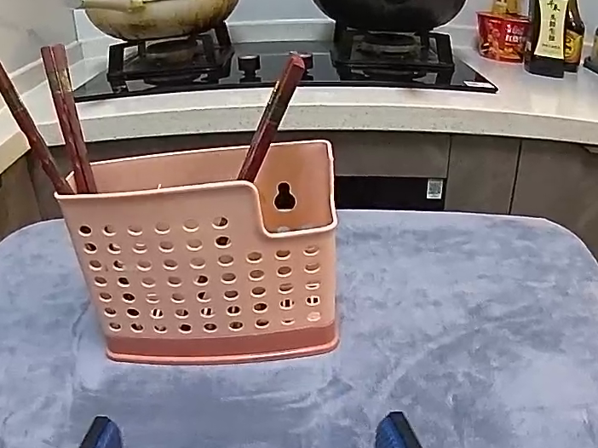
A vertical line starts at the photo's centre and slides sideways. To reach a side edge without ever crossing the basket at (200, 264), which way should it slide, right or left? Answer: right
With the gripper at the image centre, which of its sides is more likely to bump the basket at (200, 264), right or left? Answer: left
